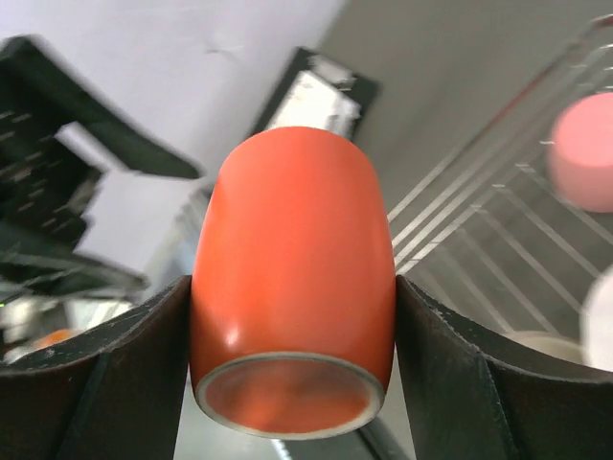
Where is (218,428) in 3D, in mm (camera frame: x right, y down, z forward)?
(-148, 330, 628)

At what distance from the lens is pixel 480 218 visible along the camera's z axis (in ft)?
1.38

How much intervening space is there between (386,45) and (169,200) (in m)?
0.50

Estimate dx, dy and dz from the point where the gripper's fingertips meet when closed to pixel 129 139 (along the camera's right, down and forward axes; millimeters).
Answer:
(-107, -79, 86)

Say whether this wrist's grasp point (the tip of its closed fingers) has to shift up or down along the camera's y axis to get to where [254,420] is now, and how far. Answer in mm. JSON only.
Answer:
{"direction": "down", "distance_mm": 43}

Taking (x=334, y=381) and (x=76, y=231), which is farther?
(x=76, y=231)

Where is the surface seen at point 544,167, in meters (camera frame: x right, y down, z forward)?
(0.247, -0.069, 0.386)

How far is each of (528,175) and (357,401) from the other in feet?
1.22

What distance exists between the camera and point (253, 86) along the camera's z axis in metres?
0.71

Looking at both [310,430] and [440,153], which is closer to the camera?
[310,430]

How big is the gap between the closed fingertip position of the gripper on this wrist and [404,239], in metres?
0.35

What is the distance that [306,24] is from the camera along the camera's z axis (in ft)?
2.26

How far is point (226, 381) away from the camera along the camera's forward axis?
110 mm

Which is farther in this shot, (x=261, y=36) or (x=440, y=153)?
(x=261, y=36)

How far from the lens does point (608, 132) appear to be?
24.9cm

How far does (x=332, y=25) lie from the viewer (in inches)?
24.06

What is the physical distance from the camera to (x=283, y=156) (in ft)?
0.47

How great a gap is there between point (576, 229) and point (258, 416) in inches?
14.59

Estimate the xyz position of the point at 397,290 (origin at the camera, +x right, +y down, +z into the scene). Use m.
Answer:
(0.033, 0.021, 0.134)

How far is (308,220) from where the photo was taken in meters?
0.12

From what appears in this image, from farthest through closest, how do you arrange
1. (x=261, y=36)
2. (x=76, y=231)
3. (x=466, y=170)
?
(x=261, y=36), (x=466, y=170), (x=76, y=231)

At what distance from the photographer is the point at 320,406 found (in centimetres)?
12.1

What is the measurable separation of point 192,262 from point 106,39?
1.323 ft

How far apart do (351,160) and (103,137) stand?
0.570 feet

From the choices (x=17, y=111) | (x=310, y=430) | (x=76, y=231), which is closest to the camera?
(x=310, y=430)

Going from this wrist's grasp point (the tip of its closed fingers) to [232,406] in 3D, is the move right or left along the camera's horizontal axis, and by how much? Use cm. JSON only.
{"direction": "left", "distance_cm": 2.0}

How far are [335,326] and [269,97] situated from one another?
0.65 meters
